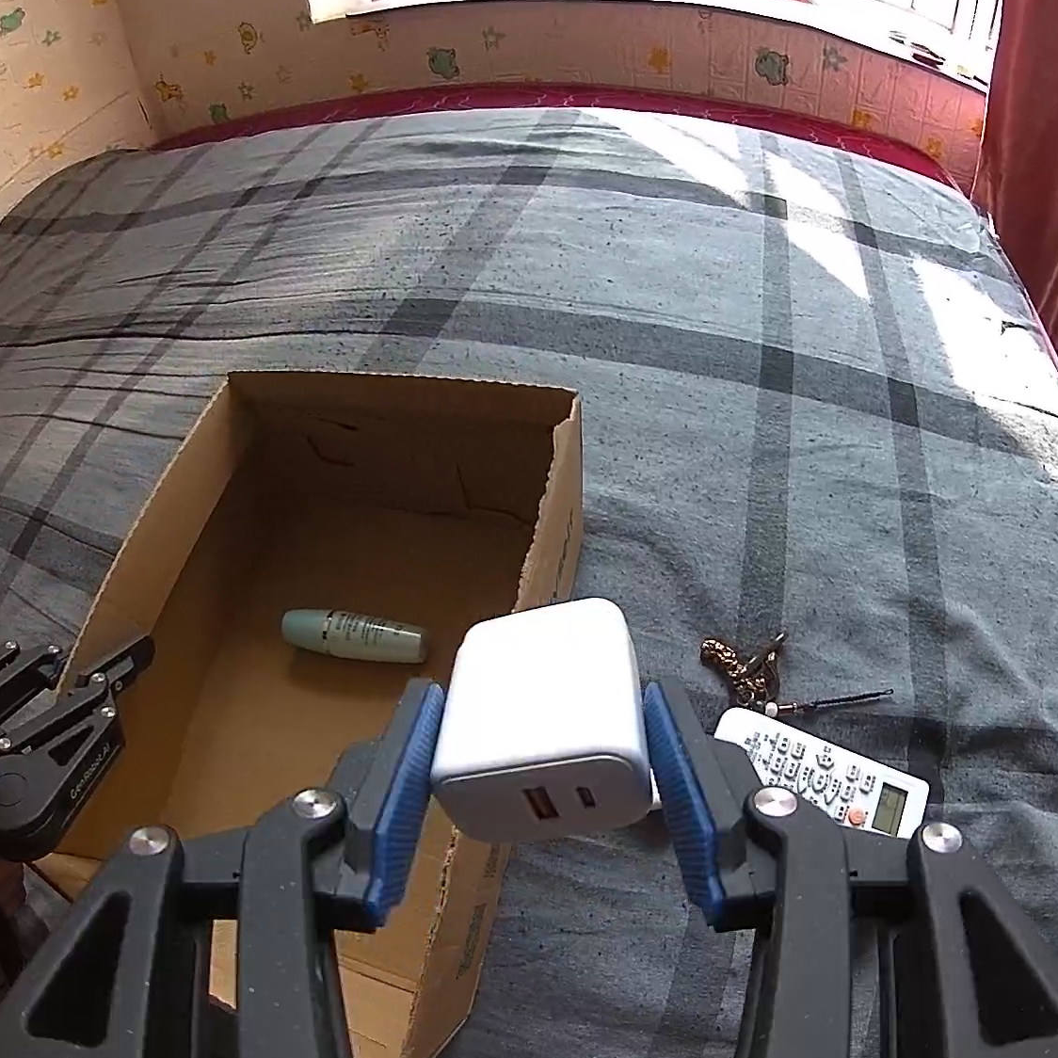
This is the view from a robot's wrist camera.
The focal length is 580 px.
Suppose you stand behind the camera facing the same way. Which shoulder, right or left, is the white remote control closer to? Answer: Right.
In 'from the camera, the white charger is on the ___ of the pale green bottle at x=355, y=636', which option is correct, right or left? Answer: Right.
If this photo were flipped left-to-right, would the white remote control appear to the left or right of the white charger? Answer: Left.
